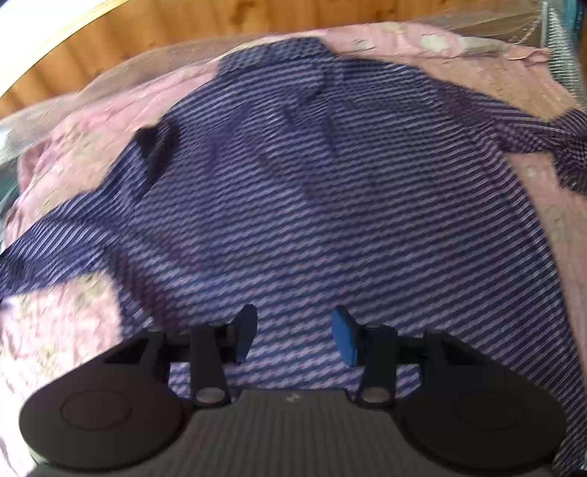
Question: I'm checking: point (154, 39) further than 0.2 meters from the camera?
[A] No
[B] Yes
Answer: [B] Yes

Question: the wooden headboard @ (225, 18) or the shirt @ (311, 204) nearer to camera
[A] the wooden headboard
[B] the shirt
Answer: [B] the shirt

Question: Taking depth into account, what's the distance between the shirt @ (311, 204) and point (527, 325)?
[A] 0.232 meters
[B] 0.067 meters
[C] 0.036 meters
[D] 0.124 meters
Answer: [A] 0.232 meters

Question: How far away does point (527, 325) sit from the point where this was shot?
[A] 0.366 meters
[B] 0.530 meters
[C] 0.252 meters
[D] 0.174 meters
Answer: [D] 0.174 meters

Question: Could you estimate how far point (350, 457) is from the camera?
[A] 0.194 meters
[B] 0.114 meters
[C] 0.067 meters
[D] 0.040 meters
Answer: [D] 0.040 meters

Question: Estimate depth: point (441, 40).
[A] 0.193 meters
[B] 0.379 meters
Answer: [B] 0.379 meters

Question: depth of point (257, 19)
[A] 1.253 meters
[B] 0.398 meters
[C] 0.706 meters
Answer: [B] 0.398 meters

Question: Not the pixel distance, the real one: how far is point (382, 346) from the wooden headboard @ (225, 18)?
[A] 0.805 meters
[B] 0.554 meters
[C] 0.381 meters
Answer: [B] 0.554 meters

